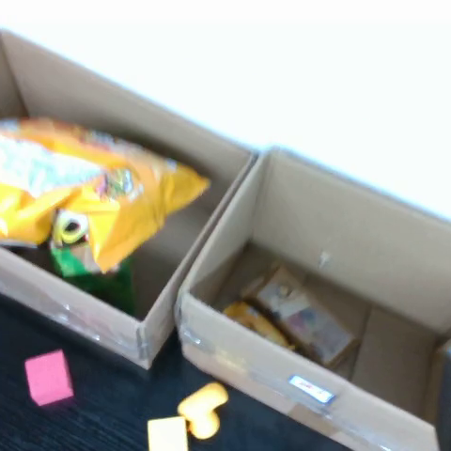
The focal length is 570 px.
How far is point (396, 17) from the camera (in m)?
0.401
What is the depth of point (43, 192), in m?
0.462
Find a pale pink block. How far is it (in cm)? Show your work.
Position in the image: (49, 382)
Edge pixels: (42, 354), (54, 402)
Size in the image = √((54 - 42)² + (402 - 354)²) = 49 px
Physical size ≈ 5.1 cm
Depth = focal length · physical size / size in the image = 570 · 5.1 / 49 = 59.3 cm
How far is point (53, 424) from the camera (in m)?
0.585
